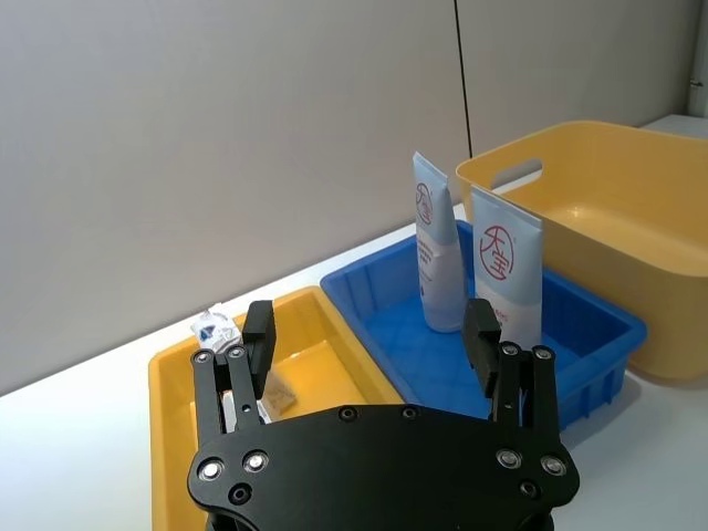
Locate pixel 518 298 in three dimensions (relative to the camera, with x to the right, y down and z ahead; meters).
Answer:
(0.114, 0.022, 0.300)

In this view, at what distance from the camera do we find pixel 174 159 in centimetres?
47.1

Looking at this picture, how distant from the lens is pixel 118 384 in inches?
19.61

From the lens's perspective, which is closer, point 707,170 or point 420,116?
point 707,170

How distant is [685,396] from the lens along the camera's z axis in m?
0.350

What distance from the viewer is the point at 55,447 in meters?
0.440

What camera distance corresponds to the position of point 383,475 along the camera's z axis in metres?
0.100

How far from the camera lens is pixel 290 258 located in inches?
23.77

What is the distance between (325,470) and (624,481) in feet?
0.985

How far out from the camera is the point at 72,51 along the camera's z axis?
391mm

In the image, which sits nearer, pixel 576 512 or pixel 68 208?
pixel 576 512

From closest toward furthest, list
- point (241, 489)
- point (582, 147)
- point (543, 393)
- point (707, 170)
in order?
point (241, 489) → point (543, 393) → point (707, 170) → point (582, 147)

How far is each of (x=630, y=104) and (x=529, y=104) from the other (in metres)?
0.246

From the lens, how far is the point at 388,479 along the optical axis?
9.8 cm

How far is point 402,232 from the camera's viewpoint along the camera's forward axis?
667mm

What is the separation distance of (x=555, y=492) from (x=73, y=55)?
487 millimetres

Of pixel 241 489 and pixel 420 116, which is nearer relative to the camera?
pixel 241 489

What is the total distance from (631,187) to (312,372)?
15.45 inches

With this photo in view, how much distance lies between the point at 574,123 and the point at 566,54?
0.259m

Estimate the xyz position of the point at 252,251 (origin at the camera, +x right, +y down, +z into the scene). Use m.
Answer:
(-0.131, -0.020, 0.569)

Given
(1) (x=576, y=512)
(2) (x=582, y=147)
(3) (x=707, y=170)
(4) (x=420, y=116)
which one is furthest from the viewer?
(4) (x=420, y=116)

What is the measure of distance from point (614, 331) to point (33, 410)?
1.947 feet

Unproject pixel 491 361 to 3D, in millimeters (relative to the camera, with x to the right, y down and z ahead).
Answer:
(47, 32, 146)
